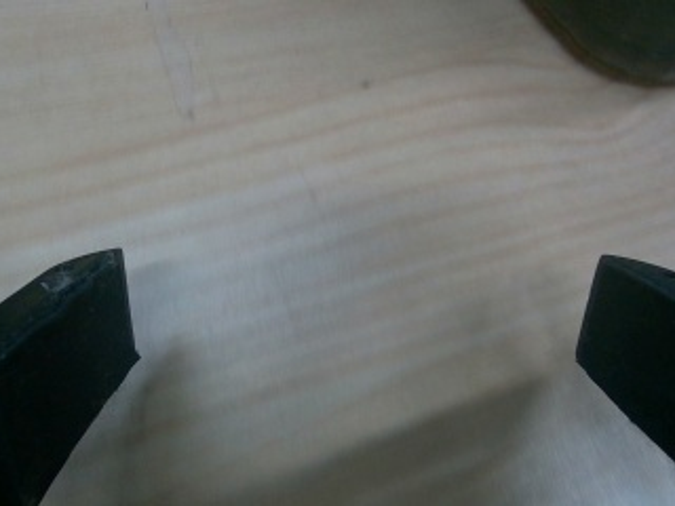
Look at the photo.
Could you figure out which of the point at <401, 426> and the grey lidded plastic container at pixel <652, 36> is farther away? The grey lidded plastic container at pixel <652, 36>
